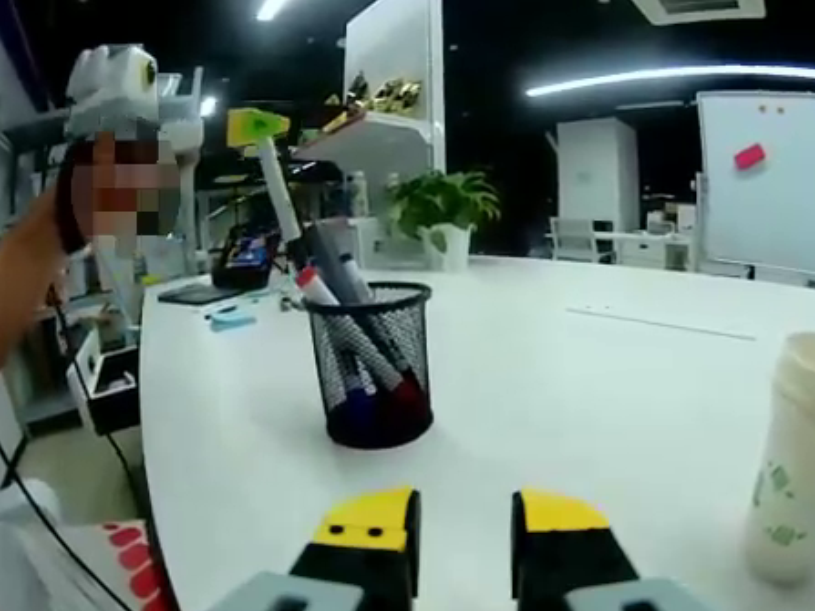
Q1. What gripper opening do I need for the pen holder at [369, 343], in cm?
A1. I'd say 7.3 cm.

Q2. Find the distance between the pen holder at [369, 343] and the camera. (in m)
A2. I'd say 0.224 m.

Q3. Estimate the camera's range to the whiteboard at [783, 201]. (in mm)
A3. Its depth is about 881 mm.

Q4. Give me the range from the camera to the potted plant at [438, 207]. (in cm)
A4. 105.2 cm or so.

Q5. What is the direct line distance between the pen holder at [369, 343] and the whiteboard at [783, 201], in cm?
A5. Best guess: 131.2 cm.

